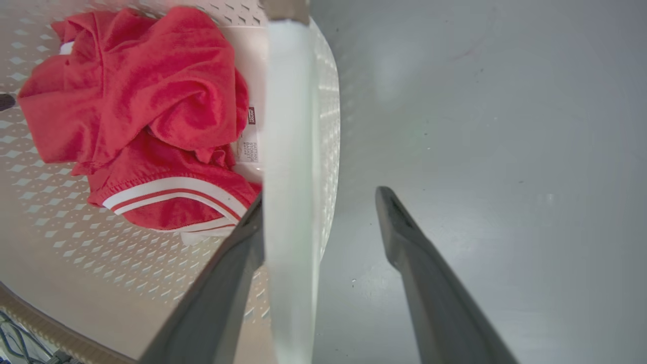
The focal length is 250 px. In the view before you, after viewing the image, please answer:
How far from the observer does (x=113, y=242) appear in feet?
0.762

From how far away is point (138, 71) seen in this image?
0.572 ft

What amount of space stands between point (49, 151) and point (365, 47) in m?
0.275

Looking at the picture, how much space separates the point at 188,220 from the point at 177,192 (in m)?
0.028

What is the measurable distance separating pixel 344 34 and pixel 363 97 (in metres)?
0.055

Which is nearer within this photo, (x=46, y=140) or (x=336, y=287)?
(x=46, y=140)

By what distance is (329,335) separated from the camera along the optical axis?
31.8cm

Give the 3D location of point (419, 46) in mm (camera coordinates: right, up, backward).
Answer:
(82, 110, -205)

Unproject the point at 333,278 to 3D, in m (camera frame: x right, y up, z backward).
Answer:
(0.016, -0.119, -0.295)

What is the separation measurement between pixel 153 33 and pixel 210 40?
3.9 centimetres

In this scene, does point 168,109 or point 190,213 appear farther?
point 190,213

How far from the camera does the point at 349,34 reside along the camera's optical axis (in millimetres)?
213

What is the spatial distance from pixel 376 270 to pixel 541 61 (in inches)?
9.48

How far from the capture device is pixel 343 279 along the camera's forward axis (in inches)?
11.50

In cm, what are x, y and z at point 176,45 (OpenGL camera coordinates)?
(-10.6, 9.8, -18.0)

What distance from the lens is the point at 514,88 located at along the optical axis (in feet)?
0.645

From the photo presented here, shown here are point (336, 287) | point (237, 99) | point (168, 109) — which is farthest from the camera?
point (336, 287)

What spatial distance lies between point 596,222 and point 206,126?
1.120 feet

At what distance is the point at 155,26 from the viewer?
184 millimetres

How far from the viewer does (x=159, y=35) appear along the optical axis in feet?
0.584

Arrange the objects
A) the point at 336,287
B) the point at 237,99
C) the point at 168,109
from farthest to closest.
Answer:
the point at 336,287 > the point at 237,99 > the point at 168,109

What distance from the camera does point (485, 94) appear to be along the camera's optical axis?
7.99 inches

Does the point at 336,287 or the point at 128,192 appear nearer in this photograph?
the point at 128,192
